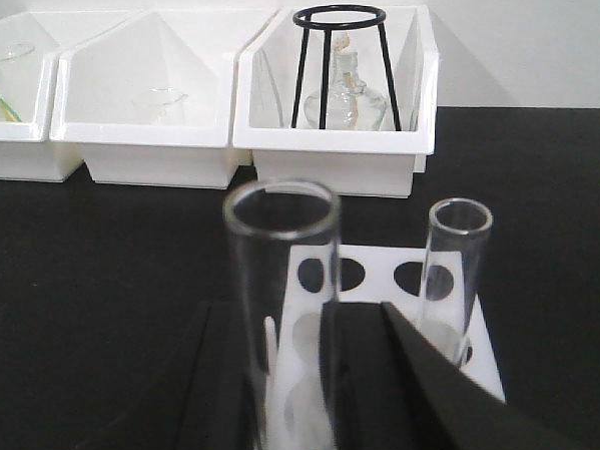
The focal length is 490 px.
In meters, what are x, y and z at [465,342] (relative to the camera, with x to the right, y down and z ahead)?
(0.058, 0.041, 0.179)

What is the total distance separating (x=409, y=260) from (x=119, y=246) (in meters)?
0.251

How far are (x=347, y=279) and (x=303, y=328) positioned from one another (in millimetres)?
183

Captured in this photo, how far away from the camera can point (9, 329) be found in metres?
0.311

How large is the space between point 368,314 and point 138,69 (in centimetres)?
50.1

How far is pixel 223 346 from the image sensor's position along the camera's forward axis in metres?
0.091

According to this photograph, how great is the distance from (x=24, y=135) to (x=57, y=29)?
0.803 feet

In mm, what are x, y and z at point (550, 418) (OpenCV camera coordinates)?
(121, 94, 249)

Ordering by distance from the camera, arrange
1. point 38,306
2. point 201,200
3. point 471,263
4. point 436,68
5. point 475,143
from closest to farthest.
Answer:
point 471,263 → point 38,306 → point 436,68 → point 201,200 → point 475,143

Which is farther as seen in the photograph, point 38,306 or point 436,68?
point 436,68

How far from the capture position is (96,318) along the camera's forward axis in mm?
316

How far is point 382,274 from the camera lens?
0.195 meters

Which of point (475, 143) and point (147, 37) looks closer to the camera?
point (475, 143)

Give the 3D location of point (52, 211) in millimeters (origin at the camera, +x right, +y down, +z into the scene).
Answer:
(-211, -11, 424)

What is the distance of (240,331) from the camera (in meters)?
0.094

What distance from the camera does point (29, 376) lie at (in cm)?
28.0

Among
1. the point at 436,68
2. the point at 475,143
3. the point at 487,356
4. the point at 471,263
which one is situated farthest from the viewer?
the point at 475,143

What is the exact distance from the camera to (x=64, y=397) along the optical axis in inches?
10.54

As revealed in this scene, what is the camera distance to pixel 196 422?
7.3 cm

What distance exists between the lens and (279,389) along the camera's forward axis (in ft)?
0.332

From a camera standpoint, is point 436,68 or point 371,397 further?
point 436,68

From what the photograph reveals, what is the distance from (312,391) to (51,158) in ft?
1.378

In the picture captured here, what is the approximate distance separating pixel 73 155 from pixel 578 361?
440 millimetres
